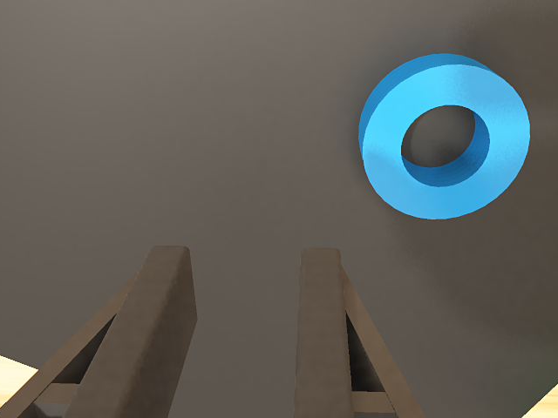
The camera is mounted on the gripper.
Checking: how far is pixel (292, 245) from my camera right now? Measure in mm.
235

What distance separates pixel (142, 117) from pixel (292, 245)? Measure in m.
0.084

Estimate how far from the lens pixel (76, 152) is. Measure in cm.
22.0

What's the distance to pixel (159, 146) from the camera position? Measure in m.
0.216

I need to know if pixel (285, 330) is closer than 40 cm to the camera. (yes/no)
yes

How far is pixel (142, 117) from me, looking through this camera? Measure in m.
0.211

